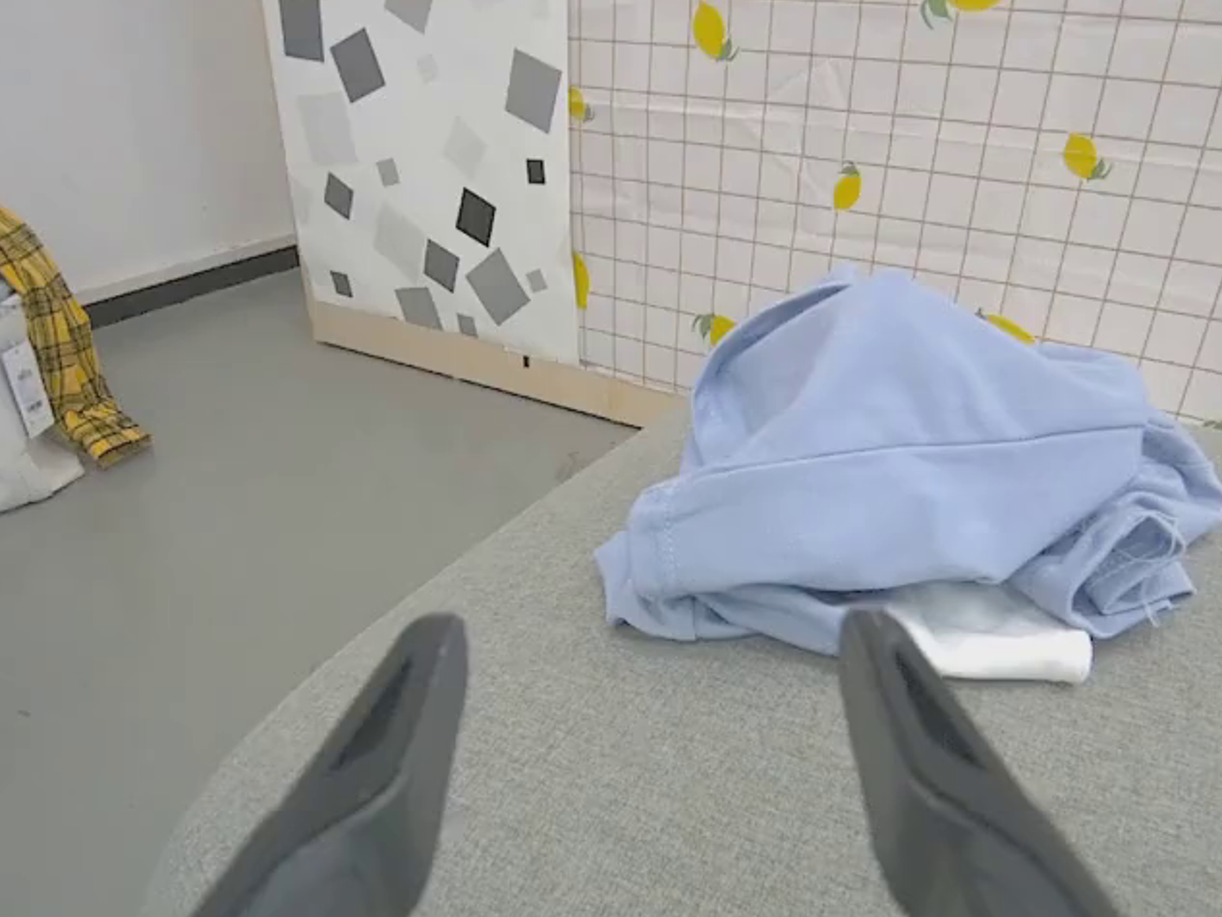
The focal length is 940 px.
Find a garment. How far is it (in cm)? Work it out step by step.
Pixel: (921, 452)
Edges: (898, 277), (916, 583)
Size in pixels = sqrt((916 - 898)**2 + (583 - 277)**2) = 307 px
Actual size ~ 10.4 cm
Distance = focal length * actual size / size in pixels = 940 * 10.4 / 307 = 31.8 cm
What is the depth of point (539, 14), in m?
1.123
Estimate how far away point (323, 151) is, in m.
1.402
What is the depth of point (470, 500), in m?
1.197
